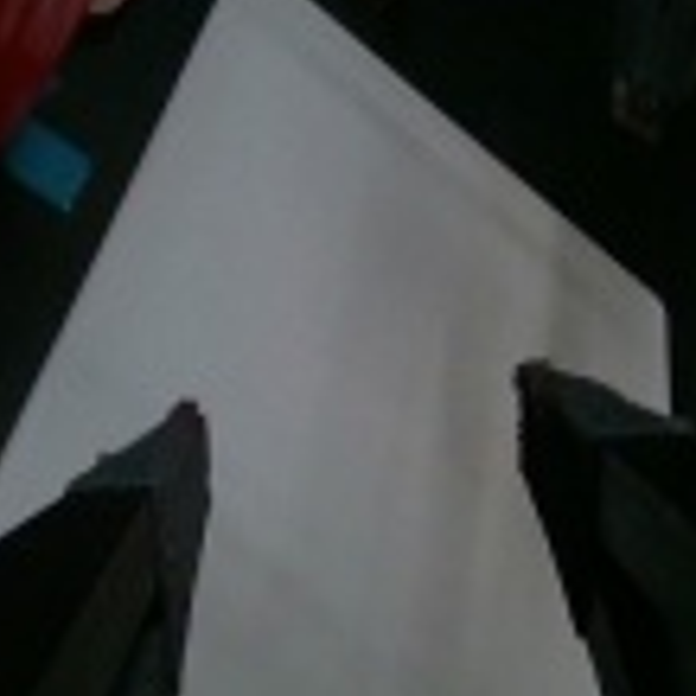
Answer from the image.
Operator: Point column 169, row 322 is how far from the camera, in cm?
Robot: I'd estimate 37.3 cm.
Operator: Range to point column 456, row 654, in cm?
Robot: I'd estimate 38.0 cm.
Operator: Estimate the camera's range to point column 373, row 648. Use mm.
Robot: That's 361 mm.
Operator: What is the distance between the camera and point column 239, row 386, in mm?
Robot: Roughly 378 mm from the viewpoint.
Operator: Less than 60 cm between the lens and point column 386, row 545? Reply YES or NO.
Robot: YES
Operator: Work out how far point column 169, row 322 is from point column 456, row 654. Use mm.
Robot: Estimated: 142 mm.
